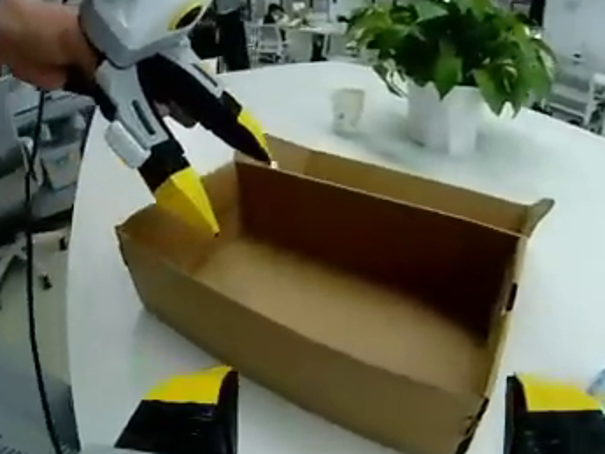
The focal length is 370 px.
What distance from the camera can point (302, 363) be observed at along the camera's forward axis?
0.20 m

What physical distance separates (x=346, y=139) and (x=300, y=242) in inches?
14.58

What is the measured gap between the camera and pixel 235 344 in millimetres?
241

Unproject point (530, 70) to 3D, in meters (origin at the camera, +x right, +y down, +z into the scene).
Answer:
(0.364, -0.257, 0.483)

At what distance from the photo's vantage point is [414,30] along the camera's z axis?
0.53 metres

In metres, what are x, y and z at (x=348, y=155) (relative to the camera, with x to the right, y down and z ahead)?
(0.077, -0.122, 0.622)

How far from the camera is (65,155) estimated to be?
6.461 feet

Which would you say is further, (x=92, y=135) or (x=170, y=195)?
(x=92, y=135)

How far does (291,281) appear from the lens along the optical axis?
349 mm

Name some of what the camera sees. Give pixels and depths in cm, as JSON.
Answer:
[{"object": "small cup", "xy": [349, 109], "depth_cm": 69.4}, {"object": "potted green plant", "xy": [469, 53], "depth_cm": 50.0}, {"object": "box", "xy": [337, 279], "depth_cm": 34.7}]

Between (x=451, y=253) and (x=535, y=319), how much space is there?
10.8cm

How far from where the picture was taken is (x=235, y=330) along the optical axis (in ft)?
0.76

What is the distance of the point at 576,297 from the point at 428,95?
422mm

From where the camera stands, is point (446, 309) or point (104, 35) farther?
point (446, 309)

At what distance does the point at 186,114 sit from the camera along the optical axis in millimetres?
282

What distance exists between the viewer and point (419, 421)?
6.83 inches

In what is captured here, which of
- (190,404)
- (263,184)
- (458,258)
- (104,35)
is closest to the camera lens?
(190,404)

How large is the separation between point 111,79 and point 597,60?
576.0cm
